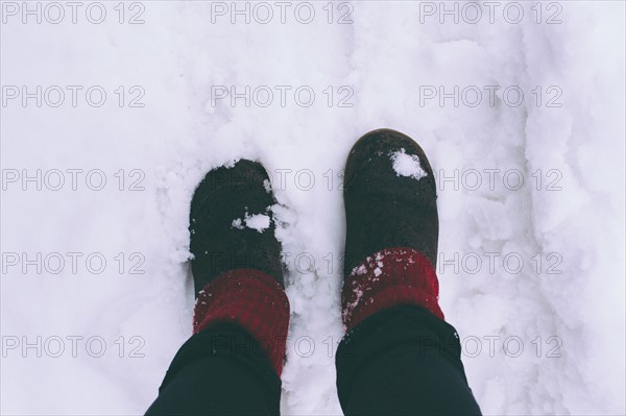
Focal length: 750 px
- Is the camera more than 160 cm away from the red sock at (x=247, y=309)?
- No.
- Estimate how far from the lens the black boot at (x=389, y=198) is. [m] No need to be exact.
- About 0.86 m.
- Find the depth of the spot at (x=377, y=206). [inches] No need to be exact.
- 34 in from the camera.
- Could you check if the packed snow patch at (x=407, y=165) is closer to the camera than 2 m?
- Yes.
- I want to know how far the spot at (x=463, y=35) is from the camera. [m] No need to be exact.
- I'd estimate 0.85 m.
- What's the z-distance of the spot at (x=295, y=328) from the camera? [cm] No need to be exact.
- 85 cm, roughly.
